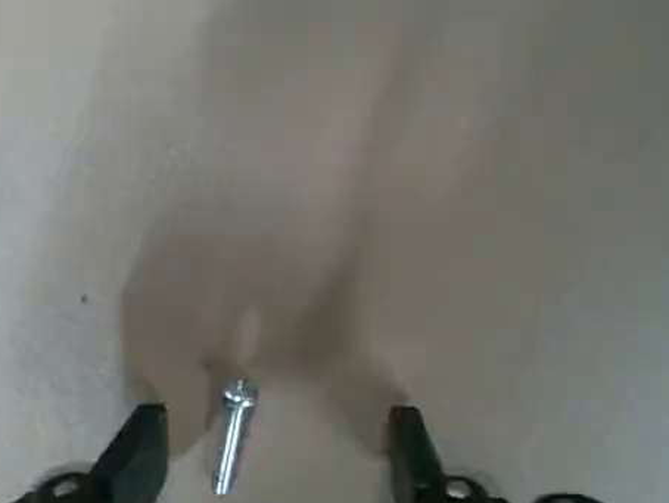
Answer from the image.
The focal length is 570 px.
**Question:** Is a screw visible?
**Answer:** yes

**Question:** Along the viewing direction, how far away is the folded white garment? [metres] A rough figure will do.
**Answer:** not in the image

